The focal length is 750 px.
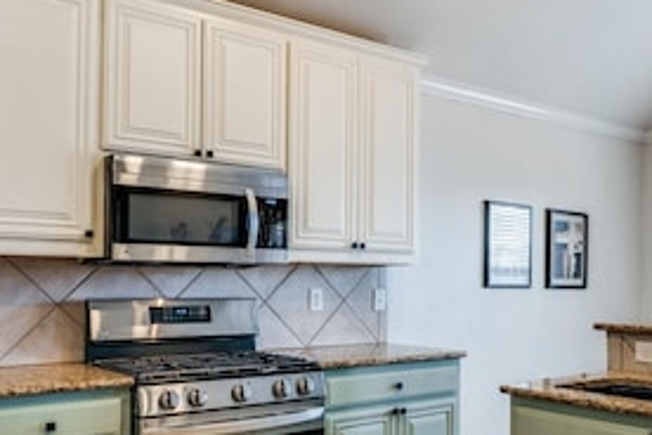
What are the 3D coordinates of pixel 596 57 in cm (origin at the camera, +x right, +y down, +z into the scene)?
(169, -99, 462)

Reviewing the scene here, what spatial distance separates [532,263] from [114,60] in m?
2.93

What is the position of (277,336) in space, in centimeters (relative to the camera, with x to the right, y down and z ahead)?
(-22, 58, 362)

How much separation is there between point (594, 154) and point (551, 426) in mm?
3486

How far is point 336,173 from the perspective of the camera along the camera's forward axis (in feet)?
11.4

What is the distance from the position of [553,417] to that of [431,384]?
3.98ft

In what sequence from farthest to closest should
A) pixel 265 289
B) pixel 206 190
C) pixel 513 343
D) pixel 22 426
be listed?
pixel 513 343 > pixel 265 289 > pixel 206 190 > pixel 22 426

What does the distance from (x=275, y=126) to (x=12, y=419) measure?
5.09ft

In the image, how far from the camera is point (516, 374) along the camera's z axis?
181 inches

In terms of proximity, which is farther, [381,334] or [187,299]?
[381,334]

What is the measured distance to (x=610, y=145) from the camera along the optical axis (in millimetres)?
5397

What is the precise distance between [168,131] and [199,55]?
338mm

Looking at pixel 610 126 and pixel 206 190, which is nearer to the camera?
pixel 206 190

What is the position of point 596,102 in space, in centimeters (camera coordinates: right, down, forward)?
(186, -78, 504)

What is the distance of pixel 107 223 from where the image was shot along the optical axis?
2.86 m

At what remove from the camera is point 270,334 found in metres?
3.60

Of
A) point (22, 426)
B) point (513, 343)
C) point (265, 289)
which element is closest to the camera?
point (22, 426)

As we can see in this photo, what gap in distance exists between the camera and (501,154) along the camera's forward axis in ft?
15.4

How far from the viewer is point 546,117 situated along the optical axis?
492 cm

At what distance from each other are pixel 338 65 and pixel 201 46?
2.19 feet

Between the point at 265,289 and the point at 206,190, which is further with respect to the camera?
the point at 265,289

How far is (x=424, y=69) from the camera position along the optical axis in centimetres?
418

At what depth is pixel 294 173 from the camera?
3358mm
